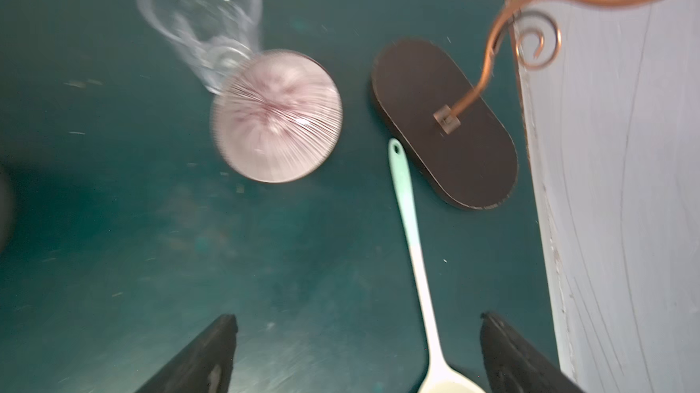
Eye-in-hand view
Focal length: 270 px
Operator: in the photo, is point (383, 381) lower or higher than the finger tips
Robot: lower
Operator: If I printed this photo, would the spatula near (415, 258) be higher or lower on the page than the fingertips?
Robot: higher
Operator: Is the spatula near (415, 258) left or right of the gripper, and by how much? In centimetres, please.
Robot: right: 6.0 centimeters
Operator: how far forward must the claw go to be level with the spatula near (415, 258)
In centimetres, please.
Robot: 15.4 centimeters
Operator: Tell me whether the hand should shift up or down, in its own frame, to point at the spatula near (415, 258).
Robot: down
